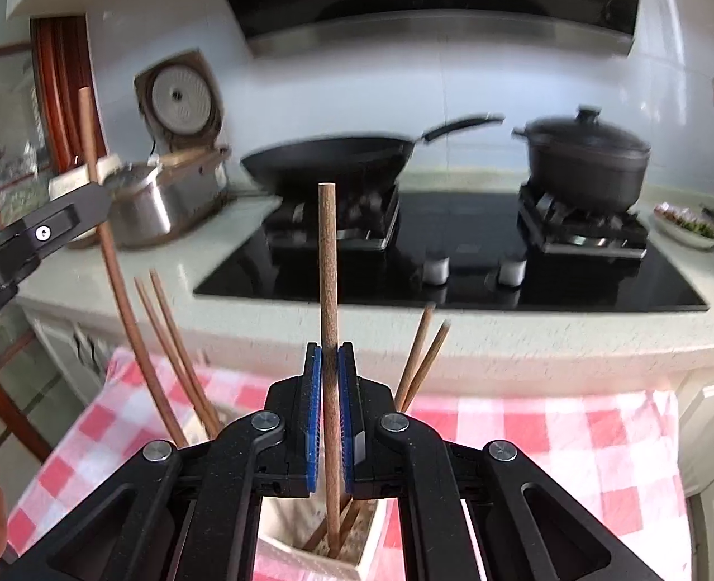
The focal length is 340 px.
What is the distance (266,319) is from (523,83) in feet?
2.531

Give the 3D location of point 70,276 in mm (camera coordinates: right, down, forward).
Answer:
(-673, -22, 605)

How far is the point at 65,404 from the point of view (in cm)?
121.8

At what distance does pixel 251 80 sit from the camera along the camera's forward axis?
2.514 feet

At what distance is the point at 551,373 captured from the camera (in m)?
0.327

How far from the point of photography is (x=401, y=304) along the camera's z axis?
0.421 meters

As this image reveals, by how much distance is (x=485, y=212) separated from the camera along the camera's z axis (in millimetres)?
644

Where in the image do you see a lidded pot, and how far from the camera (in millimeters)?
(586,164), 395 millimeters

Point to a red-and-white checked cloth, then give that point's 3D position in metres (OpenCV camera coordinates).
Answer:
(550, 438), at (0.226, 0.173, 0.328)

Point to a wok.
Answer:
(332, 159)

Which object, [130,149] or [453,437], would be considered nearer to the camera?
[453,437]

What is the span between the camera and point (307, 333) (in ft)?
1.282

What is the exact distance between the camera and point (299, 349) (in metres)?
0.380

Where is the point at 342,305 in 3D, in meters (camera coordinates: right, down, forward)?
(-0.018, 0.019, 0.432)

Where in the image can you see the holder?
(327, 544)

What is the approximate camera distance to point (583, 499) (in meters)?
0.252

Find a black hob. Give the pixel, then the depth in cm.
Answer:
[466, 259], 49.1 cm

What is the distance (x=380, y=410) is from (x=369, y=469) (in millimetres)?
21

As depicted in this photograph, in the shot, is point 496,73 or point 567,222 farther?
point 496,73

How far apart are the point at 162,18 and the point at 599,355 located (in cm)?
127.6

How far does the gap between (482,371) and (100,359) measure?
2.461 ft

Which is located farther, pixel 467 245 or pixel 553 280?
pixel 467 245
